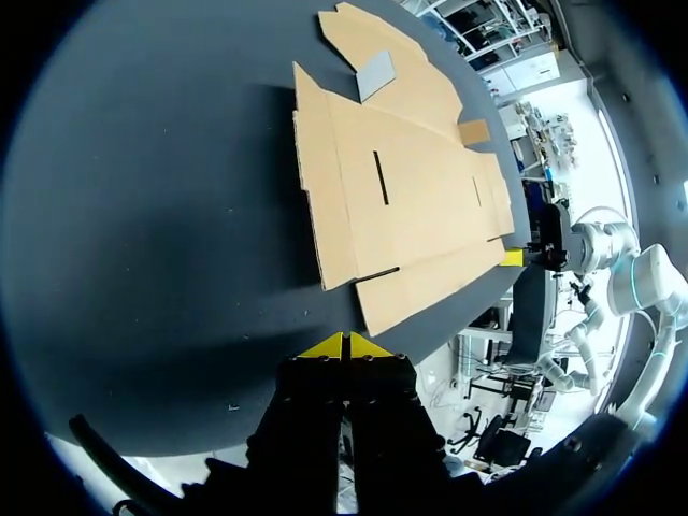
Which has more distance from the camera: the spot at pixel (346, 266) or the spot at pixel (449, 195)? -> The spot at pixel (449, 195).
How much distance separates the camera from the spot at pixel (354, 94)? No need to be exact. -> 16 cm.
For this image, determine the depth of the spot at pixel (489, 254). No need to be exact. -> 26 cm.
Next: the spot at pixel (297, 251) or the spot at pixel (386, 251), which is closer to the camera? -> The spot at pixel (297, 251).
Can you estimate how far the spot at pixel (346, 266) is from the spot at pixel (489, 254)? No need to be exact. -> 24 cm.
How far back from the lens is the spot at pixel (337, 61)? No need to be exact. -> 15 cm.
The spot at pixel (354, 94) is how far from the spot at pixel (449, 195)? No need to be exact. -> 14 cm.
